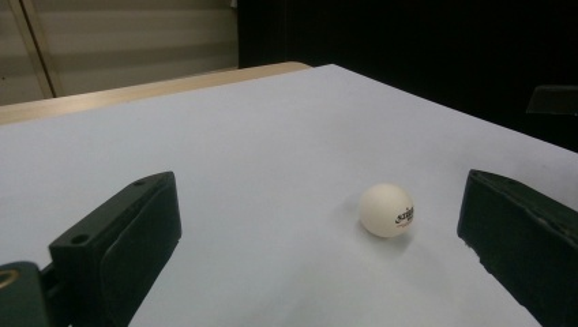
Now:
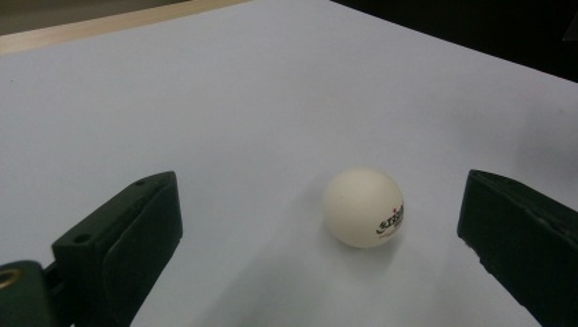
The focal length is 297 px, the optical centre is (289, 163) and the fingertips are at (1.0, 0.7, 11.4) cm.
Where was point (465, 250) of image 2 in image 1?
[465, 249]
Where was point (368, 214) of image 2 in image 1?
[390, 209]
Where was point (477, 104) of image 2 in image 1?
[475, 155]
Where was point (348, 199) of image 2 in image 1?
[376, 200]
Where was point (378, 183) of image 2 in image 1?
[396, 191]
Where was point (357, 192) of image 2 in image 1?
[382, 196]
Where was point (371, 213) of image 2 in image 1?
[391, 208]
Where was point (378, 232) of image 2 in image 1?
[396, 222]
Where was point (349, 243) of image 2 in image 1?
[375, 232]
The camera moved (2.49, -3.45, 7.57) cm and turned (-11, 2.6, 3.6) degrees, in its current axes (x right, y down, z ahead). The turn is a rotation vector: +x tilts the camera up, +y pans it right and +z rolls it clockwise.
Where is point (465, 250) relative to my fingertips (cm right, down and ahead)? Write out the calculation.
Same point in image 1: (465, 249)
Lens distortion: small
Without the rotation = (465, 249) rotated by (11, -2.6, -3.6) degrees = (445, 178)
Shift in y = 178 − 250 = -72 px
Pixels from centre = 178 − 163 = 15 px
Depth = (focal length × move down − pixels from centre × move ahead) / shift = (297 × (-3.45) − 15 × 7.57) / (-72) = (-1024.65 − 113.55) / (-72) = -1138.2 / (-72) = 15.8 cm
Right of the camera = (x − centre x) × depth / focal length = (465 − 289) × 15.8 / 297 = 9.4 cm
Down from the camera = (y − centre y) × depth / focal length = (250 − 163) × 15.8 / 297 = 4.6 cm
Offset = (right, down, depth) − fingertips = (9.4, 4.6, 15.8) − (1.0, 0.7, 11.4) = (8.4, 3.9, 4.4) cm
Between the fingers? no
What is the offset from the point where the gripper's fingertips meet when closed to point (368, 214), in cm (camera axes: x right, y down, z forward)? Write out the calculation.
Same point in image 1: (390, 209)
Lens distortion: small
Without the rotation = (390, 209) rotated by (11, -2.6, -3.6) degrees = (375, 146)
Shift in y = 146 − 214 = -68 px
Pixels from centre = 146 − 163 = -17 px
Depth = (focal length × move down − pixels from centre × move ahead) / shift = (297 × (-3.45) − (-17) × 7.57) / (-68) = (-1024.65 − (-128.69)) / (-68) = -895.96 / (-68) = 13.2 cm
Right of the camera = (x − centre x) × depth / focal length = (368 − 289) × 13.2 / 297 = 3.5 cm
Down from the camera = (y − centre y) × depth / focal length = (214 − 163) × 13.2 / 297 = 2.3 cm
Offset = (right, down, depth) − fingertips = (3.5, 2.3, 13.2) − (1.0, 0.7, 11.4) = (2.5, 1.6, 1.8) cm
Between the fingers? no
